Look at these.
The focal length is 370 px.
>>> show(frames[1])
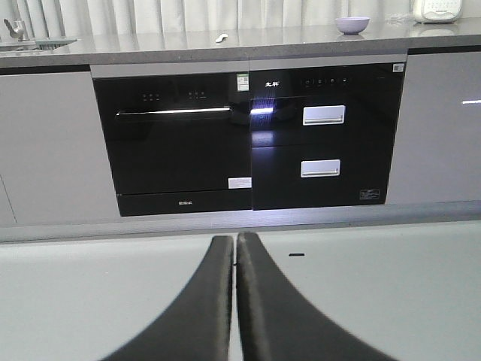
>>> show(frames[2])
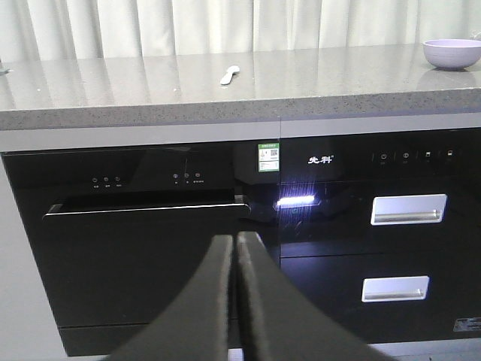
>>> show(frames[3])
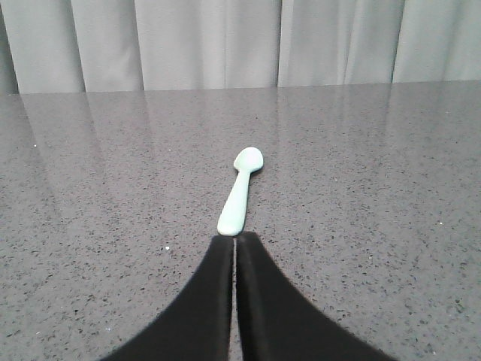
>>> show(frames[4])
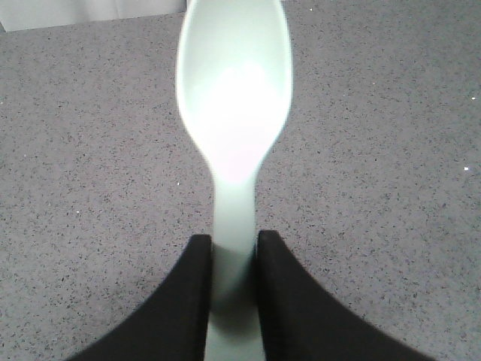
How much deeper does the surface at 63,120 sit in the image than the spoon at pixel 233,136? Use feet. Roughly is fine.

Around 1 foot.

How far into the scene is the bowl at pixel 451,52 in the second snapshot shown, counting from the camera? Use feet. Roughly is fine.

Around 3 feet.

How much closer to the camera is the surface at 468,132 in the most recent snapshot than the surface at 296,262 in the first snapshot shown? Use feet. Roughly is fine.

3 feet.

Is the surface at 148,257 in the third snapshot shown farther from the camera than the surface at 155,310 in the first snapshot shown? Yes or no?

No.

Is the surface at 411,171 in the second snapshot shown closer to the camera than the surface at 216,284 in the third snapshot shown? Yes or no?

No.

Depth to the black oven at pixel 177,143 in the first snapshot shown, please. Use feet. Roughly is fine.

Around 5 feet.

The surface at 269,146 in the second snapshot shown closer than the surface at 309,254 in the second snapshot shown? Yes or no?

Yes.

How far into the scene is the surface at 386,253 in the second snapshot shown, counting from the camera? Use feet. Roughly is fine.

Around 3 feet.

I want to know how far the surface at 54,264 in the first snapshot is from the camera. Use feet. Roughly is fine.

Around 5 feet.

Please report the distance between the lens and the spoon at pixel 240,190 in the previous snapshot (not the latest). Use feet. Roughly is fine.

Around 1 foot.

